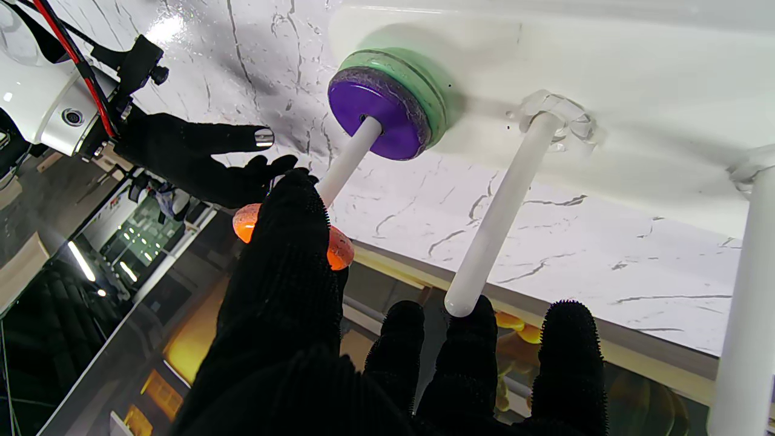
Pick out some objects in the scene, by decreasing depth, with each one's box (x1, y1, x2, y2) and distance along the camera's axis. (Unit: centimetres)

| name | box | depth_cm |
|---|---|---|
| white peg stand | [317, 116, 382, 208] | 15.7 |
| purple ring | [328, 67, 430, 160] | 14.7 |
| green ring | [339, 47, 447, 150] | 13.7 |
| white peg stand | [445, 113, 563, 317] | 10.6 |

